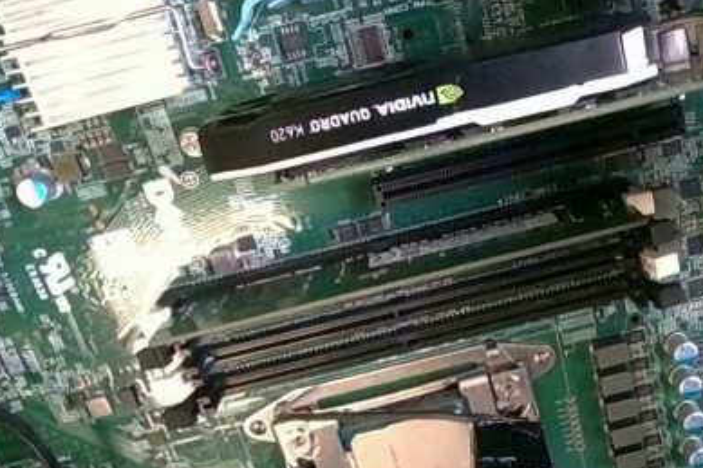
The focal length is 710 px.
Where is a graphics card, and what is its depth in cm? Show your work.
Position in the image: (420, 107)
Edge pixels: (202, 152), (645, 52)
Span in pixels = √((645 - 202)² + (152 - 52)²) = 454 px
Actual span ≈ 8.6 cm
Depth = focal length · actual span / span in pixels = 710 · 8.6 / 454 = 13.4 cm
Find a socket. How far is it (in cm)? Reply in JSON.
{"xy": [391, 454], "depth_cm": 22.9}
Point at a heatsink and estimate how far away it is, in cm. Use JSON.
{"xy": [80, 18], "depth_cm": 17.9}
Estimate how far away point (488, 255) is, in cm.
18.5
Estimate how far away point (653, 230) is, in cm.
19.9
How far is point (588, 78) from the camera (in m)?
0.134
